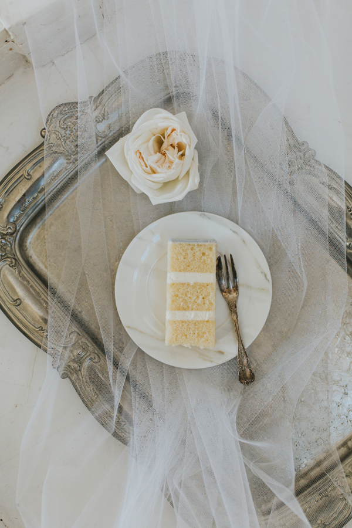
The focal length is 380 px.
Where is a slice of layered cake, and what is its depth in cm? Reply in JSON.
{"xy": [190, 293], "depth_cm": 41.4}
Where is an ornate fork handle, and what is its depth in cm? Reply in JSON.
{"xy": [242, 351], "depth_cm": 41.6}
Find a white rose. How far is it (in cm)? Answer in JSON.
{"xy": [158, 156], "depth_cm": 38.8}
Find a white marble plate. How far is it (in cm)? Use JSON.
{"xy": [152, 288], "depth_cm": 43.5}
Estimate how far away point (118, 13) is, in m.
0.395
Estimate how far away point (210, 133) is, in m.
0.414
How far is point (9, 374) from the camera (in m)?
0.467
